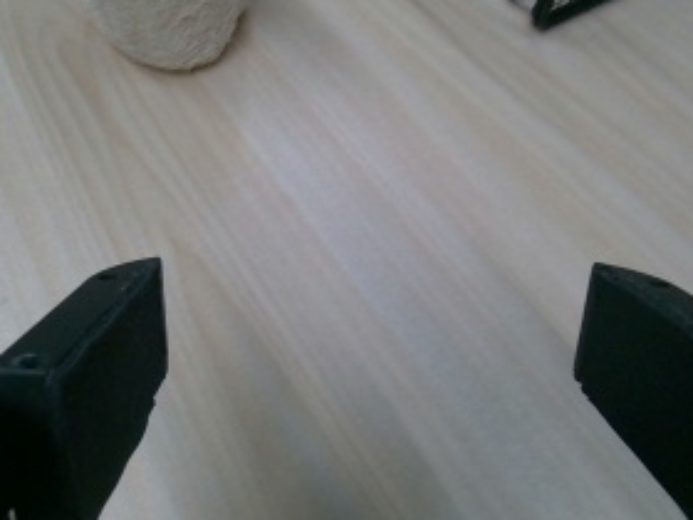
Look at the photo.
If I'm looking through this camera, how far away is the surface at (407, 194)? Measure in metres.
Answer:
0.183 metres.
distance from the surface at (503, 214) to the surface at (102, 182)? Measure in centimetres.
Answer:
13.5 centimetres.
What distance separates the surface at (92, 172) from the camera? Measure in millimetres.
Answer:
176 millimetres.
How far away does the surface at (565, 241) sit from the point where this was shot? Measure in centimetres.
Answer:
18.0 centimetres.
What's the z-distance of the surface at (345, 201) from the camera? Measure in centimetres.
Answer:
17.9 centimetres.
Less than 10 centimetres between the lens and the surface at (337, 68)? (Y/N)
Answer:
N.
